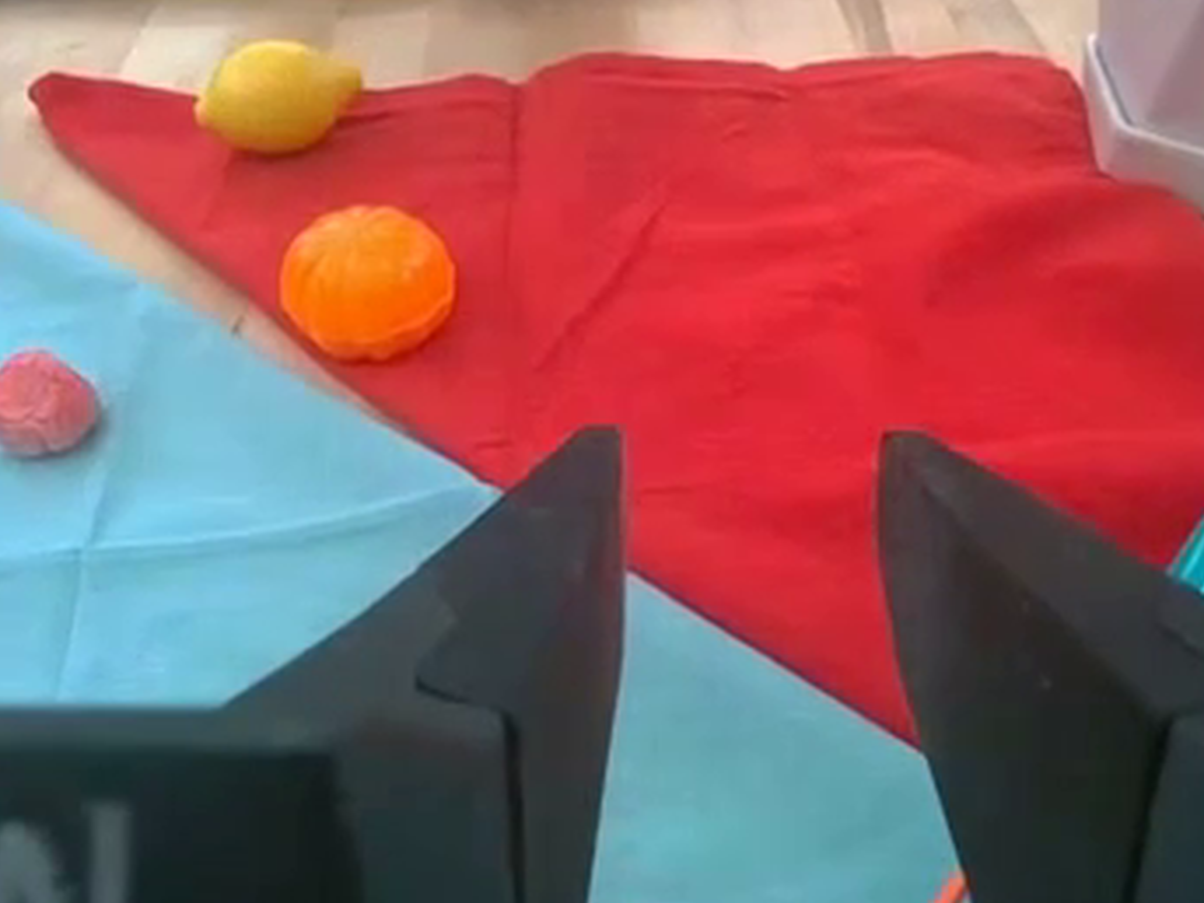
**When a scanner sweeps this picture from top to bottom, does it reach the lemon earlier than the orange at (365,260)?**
yes

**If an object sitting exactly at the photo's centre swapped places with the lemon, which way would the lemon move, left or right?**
right

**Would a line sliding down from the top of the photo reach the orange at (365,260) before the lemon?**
no

